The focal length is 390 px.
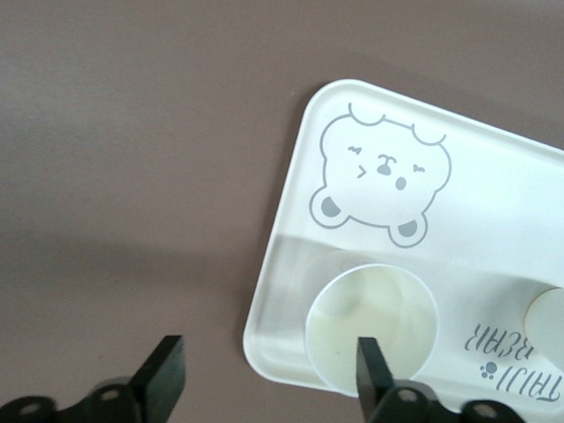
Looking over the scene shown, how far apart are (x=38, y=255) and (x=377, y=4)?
11.38 inches

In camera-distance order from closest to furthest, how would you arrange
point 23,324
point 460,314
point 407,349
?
1. point 407,349
2. point 23,324
3. point 460,314

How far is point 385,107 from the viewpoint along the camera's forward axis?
0.912 feet

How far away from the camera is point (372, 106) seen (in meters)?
0.28

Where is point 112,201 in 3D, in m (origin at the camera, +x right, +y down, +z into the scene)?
(-0.114, -0.007, 0.268)

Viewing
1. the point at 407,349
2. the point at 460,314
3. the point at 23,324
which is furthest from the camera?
the point at 460,314

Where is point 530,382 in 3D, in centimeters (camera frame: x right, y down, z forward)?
(21.2, 14.6, 32.3)

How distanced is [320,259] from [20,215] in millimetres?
203

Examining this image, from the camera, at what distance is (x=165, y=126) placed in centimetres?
26.7

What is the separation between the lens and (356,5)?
0.27m

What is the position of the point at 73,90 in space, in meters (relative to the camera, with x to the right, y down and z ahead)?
(-0.134, -0.078, 0.258)

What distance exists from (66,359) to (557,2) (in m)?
0.44

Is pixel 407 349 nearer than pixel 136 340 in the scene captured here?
Yes

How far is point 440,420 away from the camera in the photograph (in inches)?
4.11

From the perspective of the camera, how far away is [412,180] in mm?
288

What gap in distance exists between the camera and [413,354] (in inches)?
9.31

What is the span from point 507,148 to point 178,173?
0.24 metres

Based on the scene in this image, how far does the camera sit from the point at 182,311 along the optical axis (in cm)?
28.2

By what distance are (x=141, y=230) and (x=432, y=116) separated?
22.2 cm

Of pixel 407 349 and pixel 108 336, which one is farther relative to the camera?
pixel 108 336

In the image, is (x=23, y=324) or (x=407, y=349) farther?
(x=23, y=324)

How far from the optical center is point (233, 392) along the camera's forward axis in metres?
0.29

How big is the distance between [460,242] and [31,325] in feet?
1.03
